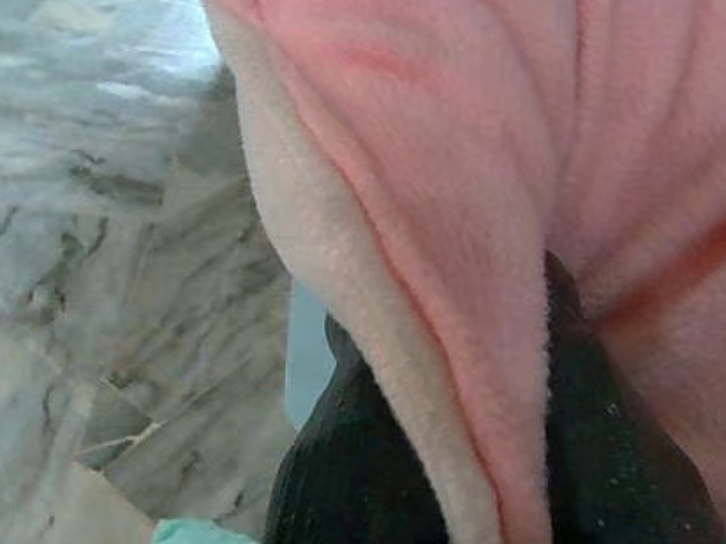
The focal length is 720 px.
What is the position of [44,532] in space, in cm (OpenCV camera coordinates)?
(-38.0, 31.3, 90.0)

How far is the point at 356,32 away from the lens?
0.075m

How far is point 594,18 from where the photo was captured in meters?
0.092

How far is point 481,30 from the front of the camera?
78 millimetres

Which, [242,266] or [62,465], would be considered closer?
[62,465]

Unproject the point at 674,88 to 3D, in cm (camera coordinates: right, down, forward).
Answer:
(4.3, -2.5, 9.6)

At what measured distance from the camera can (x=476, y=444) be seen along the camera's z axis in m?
0.058

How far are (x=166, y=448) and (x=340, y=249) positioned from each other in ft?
3.307

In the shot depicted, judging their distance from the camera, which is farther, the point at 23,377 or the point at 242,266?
the point at 242,266

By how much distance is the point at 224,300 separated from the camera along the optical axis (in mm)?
1214

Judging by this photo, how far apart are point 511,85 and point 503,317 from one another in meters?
0.029

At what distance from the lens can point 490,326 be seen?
2.36 inches

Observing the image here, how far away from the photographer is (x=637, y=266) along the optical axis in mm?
94

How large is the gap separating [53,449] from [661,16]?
102.0cm

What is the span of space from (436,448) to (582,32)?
61mm

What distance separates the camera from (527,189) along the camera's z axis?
73mm

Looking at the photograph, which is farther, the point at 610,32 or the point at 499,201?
the point at 610,32

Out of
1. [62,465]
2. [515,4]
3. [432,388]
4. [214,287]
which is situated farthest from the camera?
[214,287]

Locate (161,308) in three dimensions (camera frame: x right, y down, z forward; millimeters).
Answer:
(-318, 59, 1172)

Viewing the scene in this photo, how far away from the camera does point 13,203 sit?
127.4cm

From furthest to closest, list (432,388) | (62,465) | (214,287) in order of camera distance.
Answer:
(214,287), (62,465), (432,388)

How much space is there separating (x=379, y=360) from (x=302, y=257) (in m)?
0.012

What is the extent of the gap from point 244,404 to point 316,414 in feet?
3.420
